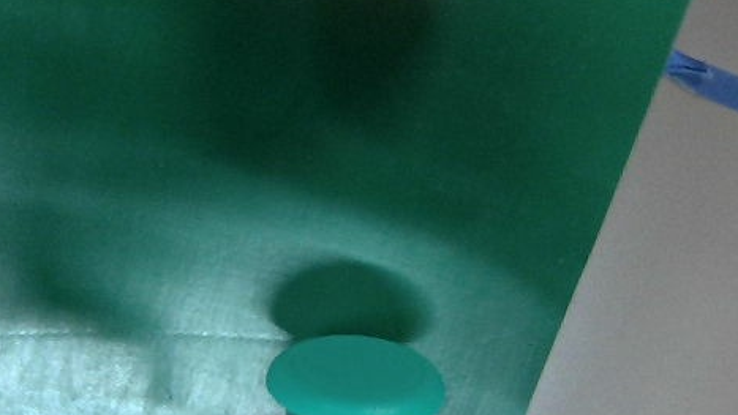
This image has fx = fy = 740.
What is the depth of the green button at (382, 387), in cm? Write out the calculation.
Actual size ≈ 3.8 cm
Edges: (270, 369), (443, 398)
Apparent size = √((443 - 270)² + (398 - 369)²) = 175 px
Depth = focal length × actual size / apparent size = 740 × 3.8 / 175 = 16.1 cm
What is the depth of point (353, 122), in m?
0.156
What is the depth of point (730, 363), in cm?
26.2
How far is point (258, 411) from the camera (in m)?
0.173
